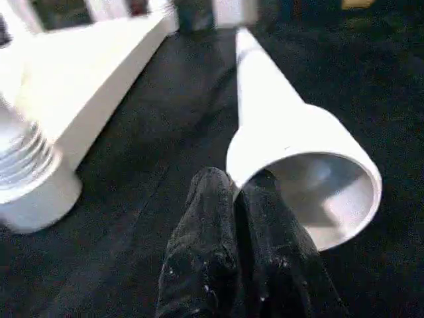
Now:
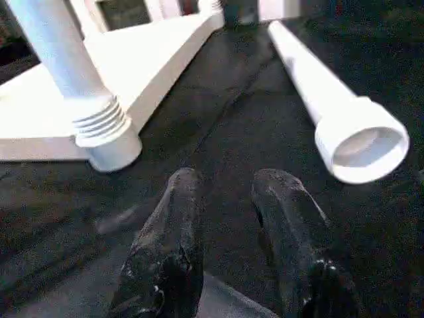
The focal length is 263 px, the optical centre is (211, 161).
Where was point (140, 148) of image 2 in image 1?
[78, 191]
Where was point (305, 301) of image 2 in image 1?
on the gripper
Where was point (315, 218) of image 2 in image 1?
on the gripper
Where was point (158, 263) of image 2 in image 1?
on the gripper
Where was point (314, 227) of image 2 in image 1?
on the gripper
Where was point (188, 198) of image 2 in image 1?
on the gripper
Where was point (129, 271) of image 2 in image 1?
on the gripper
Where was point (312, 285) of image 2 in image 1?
on the gripper
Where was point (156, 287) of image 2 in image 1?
on the gripper
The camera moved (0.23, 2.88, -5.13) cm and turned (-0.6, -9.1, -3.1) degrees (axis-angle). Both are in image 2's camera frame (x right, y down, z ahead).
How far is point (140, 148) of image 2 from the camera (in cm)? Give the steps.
In image 1: (78, 191)
Lens distortion: small
Without the rotation = (78, 191) rotated by (0.6, 9.1, 3.1) degrees = (126, 181)
Disparity in y = 181 - 148 = 33 px
Pixels from centre = 181 - 161 = 20 px
Depth = (focal length · move down - pixels from centre · move ahead) / disparity = (263 · 2.88 - 20 · (-5.13)) / 33 = (757.44 - (-102.6)) / 33 = 860.04 / 33 = 26.1 cm
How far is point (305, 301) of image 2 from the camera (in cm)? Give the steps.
In image 1: it moves with the camera, so can't triangulate
Depth ≈ 6.6 cm
